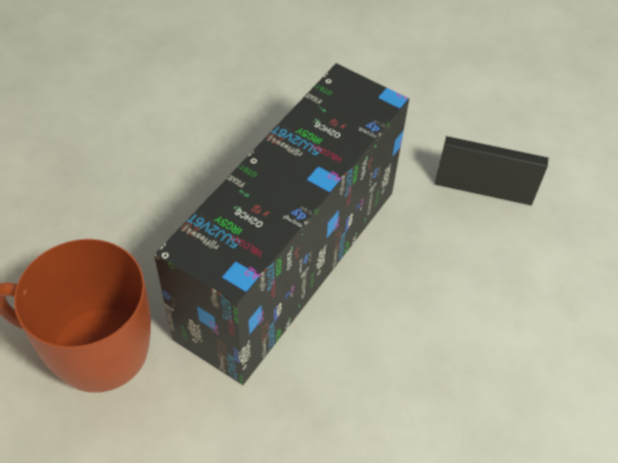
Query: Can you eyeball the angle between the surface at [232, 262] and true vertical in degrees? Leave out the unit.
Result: 90
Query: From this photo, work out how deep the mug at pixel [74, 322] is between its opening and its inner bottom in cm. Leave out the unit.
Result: 9
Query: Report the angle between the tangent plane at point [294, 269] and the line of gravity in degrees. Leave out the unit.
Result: 0
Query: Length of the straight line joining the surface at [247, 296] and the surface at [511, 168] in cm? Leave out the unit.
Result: 29
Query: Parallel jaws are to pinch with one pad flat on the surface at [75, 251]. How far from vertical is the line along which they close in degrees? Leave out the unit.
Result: 90
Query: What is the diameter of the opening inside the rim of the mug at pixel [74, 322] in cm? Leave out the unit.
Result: 9
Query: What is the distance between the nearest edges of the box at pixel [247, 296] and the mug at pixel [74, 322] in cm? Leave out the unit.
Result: 1
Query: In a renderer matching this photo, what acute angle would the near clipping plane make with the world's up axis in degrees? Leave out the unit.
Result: 55
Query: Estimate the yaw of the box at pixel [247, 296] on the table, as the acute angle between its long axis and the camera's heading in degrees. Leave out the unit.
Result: 31
